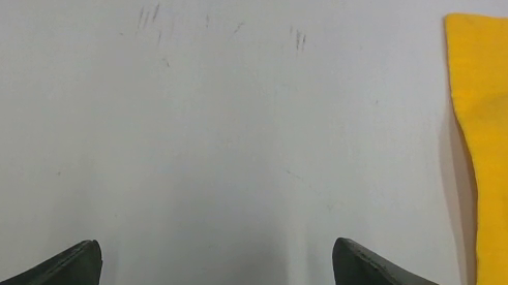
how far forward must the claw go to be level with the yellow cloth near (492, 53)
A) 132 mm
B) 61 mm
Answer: A
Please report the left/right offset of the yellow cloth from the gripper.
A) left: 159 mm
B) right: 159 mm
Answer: B
